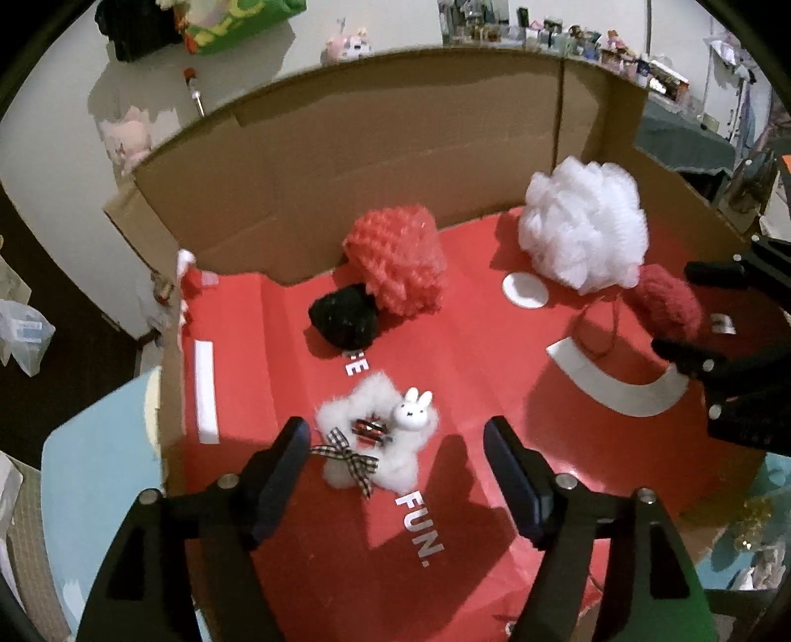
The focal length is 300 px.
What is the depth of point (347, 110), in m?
0.12
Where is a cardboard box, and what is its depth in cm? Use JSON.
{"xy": [376, 163], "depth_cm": 15.9}
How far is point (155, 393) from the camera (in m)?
0.19
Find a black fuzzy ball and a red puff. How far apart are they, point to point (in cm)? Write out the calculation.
Black fuzzy ball: at (344, 316), depth ~ 14.9 cm
Red puff: at (396, 267), depth ~ 14.4 cm
Gap in the image plane ~ 3.5 cm
Depth gap = 14.9 - 14.4 = 0.5 cm
Straight-line distance = sqrt(gap in the image plane**2 + depth gap**2) = sqrt(3.5**2 + 0.5**2) = 3.5 cm
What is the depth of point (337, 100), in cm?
11.8
